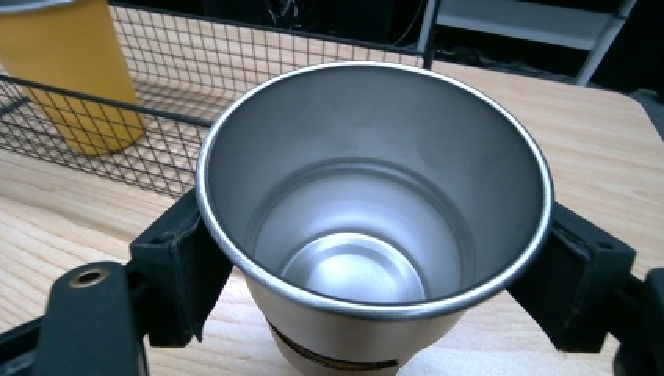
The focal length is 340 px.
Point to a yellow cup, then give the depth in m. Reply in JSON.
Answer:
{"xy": [74, 74], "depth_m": 0.223}

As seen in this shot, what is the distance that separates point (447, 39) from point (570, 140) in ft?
6.153

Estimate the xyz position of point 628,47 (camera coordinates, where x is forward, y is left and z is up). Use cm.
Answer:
(160.2, -140.7, 66.3)

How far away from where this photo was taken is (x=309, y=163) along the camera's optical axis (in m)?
0.109

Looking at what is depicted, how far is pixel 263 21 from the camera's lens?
1.617m

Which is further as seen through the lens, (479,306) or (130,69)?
(130,69)

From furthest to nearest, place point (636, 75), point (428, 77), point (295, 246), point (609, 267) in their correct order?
point (636, 75), point (295, 246), point (428, 77), point (609, 267)

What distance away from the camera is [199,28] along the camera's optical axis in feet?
1.535

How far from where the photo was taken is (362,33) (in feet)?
5.502

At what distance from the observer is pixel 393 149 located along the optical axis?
10.9 cm

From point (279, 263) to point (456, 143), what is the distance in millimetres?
70

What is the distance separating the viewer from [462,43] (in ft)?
6.337

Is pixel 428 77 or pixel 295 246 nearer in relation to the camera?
pixel 428 77

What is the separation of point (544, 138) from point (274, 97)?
1.011 ft

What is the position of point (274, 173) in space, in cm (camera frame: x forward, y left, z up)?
(10.0, 1.7, 0.4)

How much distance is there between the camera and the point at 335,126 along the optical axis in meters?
0.103

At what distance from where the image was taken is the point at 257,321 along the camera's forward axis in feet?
0.605

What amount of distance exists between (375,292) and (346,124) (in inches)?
2.26

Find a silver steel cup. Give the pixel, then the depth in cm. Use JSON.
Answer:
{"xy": [376, 227], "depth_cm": 13.0}
